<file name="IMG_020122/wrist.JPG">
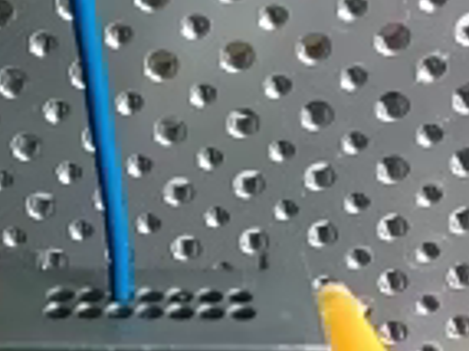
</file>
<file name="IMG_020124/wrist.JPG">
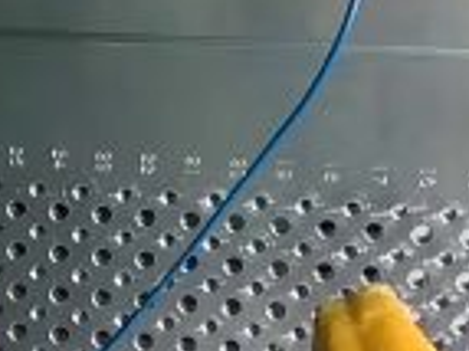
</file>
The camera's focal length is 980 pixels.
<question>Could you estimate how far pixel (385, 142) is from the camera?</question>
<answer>42.5 cm</answer>
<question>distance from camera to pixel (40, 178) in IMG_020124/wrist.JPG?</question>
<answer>43.8 cm</answer>
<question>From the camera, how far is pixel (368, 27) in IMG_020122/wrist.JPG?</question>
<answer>25.8 cm</answer>
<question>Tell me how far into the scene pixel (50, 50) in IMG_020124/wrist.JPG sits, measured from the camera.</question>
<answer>42.3 cm</answer>
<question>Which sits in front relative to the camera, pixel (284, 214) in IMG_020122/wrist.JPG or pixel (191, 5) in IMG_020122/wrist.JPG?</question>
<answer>Pixel (191, 5) in IMG_020122/wrist.JPG</answer>
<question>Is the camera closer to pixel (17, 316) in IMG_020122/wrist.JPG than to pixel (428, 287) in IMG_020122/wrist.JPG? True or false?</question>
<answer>True</answer>
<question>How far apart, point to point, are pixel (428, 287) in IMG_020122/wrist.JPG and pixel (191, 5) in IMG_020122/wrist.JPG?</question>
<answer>11.6 cm</answer>
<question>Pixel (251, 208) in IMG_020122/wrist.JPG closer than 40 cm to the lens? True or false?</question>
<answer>True</answer>
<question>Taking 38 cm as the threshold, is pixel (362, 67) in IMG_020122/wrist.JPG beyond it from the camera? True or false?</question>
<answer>False</answer>
